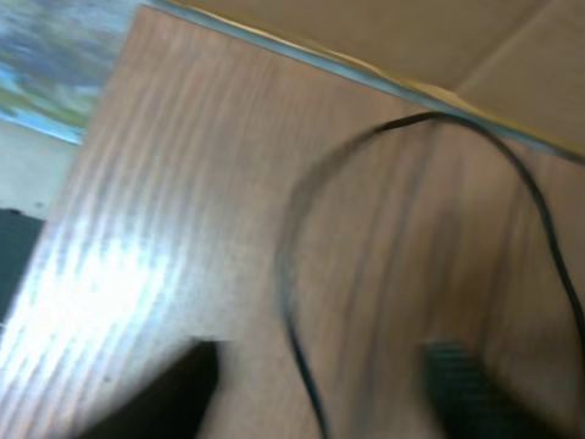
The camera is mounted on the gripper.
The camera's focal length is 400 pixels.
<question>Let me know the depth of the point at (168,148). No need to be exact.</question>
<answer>about 24 centimetres</answer>
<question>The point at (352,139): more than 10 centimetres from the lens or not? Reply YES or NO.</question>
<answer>YES</answer>
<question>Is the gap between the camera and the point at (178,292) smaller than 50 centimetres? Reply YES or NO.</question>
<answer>YES</answer>
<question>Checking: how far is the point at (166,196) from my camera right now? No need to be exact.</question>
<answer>about 24 centimetres</answer>
